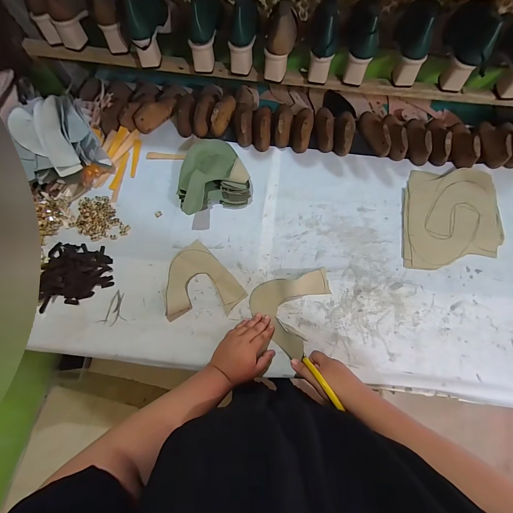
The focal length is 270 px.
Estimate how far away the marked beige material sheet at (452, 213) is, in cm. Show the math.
Edge pixels: (402, 224), (502, 224)
Physical size ≈ 23.7 cm
Apparent size = 502 − 402 = 100 px
Depth = focal length × physical size ÷ apparent size = 270 × 23.7 ÷ 100 = 64.0 cm
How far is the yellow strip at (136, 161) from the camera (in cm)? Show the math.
Edge pixels: (138, 139), (131, 177)
Physical size ≈ 10.5 cm
Apparent size = √((138 − 131)² + (177 − 139)²) = 39 px
Depth = focal length × physical size ÷ apparent size = 270 × 10.5 ÷ 39 = 72.7 cm
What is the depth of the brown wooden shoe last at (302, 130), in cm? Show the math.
Edge pixels: (305, 108), (299, 153)
Physical size ≈ 11.9 cm
Apparent size = √((305 − 299)² + (153 − 108)²) = 45 px
Depth = focal length × physical size ÷ apparent size = 270 × 11.9 ÷ 45 = 71.4 cm
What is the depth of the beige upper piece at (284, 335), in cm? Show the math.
Edge pixels: (299, 276), (299, 360)
Physical size ≈ 17.5 cm
Apparent size = 360 − 276 = 84 px
Depth = focal length × physical size ÷ apparent size = 270 × 17.5 ÷ 84 = 56.2 cm
